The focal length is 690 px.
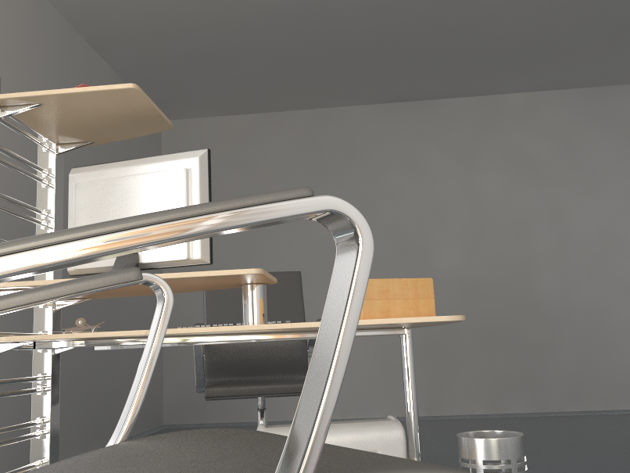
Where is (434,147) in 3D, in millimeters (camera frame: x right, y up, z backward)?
(1147, 853, -6649)

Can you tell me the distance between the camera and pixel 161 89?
6.11 metres

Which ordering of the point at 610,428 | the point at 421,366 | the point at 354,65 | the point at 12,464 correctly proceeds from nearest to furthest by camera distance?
1. the point at 12,464
2. the point at 610,428
3. the point at 354,65
4. the point at 421,366

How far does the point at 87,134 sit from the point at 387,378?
14.6ft

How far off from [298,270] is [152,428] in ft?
6.35

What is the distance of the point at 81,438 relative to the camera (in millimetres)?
4657

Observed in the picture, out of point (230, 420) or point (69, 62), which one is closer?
point (69, 62)

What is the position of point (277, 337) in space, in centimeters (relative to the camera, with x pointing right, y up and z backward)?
(-12, -31, -216)

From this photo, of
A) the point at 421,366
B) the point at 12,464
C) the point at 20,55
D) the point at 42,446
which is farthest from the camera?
the point at 421,366

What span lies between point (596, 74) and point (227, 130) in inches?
137

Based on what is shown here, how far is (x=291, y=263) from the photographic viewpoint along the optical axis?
659cm

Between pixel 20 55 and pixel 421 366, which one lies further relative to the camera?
pixel 421 366

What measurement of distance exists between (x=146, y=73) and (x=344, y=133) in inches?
78.7

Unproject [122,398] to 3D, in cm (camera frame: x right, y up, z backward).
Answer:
(-152, -127, -544)

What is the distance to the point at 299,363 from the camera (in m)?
3.27

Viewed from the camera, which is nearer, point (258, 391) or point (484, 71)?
point (258, 391)

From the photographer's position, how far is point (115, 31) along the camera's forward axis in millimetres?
4979

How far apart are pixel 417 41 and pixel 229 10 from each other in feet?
5.06

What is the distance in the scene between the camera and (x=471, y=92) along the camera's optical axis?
659 centimetres

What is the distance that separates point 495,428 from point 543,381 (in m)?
1.06

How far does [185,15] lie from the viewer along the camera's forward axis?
15.7ft

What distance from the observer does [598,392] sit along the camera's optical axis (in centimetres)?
617

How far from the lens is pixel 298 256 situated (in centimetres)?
660
